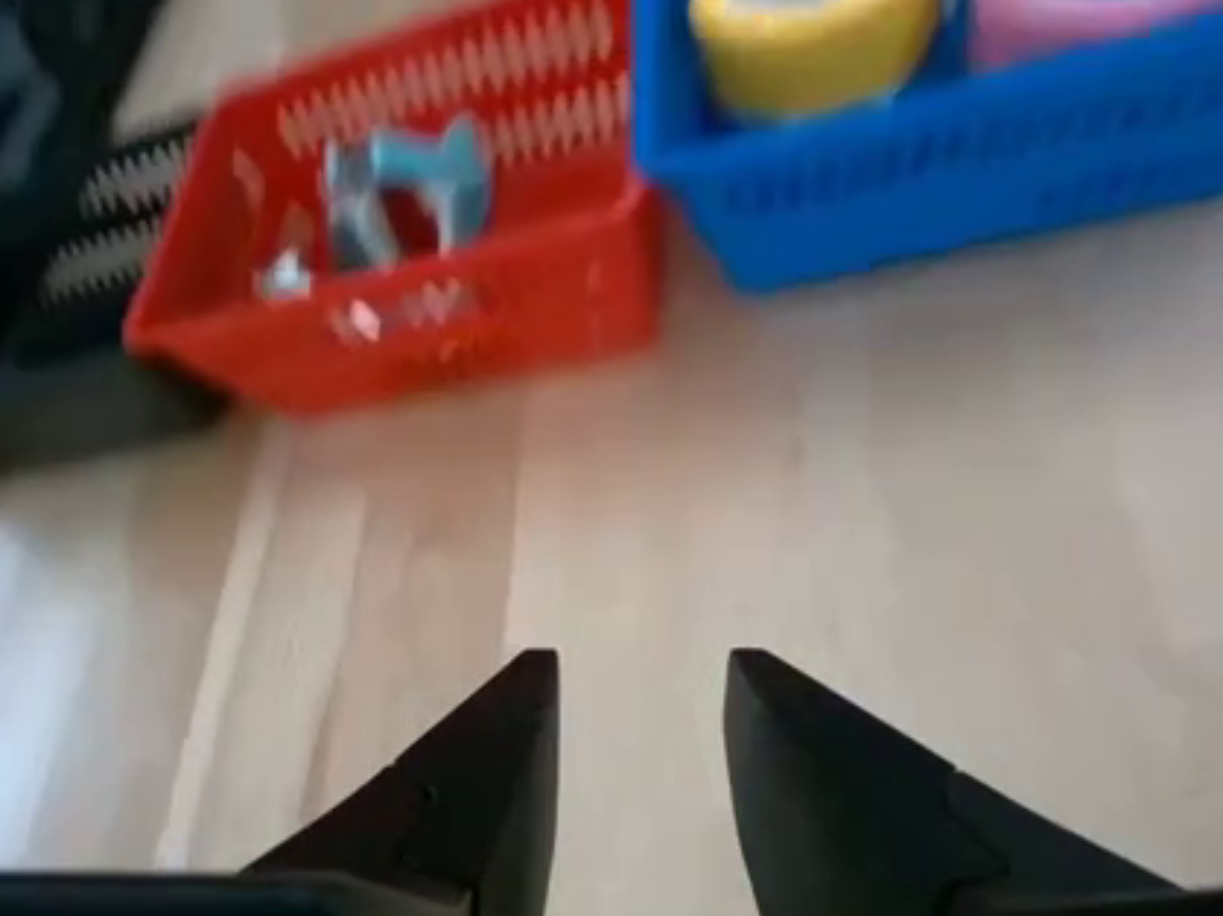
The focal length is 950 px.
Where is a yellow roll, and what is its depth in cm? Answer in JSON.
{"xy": [812, 51], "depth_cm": 23.3}
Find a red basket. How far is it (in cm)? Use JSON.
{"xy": [506, 307], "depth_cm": 24.7}
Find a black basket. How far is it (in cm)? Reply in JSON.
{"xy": [7, 336], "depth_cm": 38.7}
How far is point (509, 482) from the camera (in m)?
0.26
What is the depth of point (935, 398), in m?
0.23
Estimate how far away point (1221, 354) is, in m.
0.20
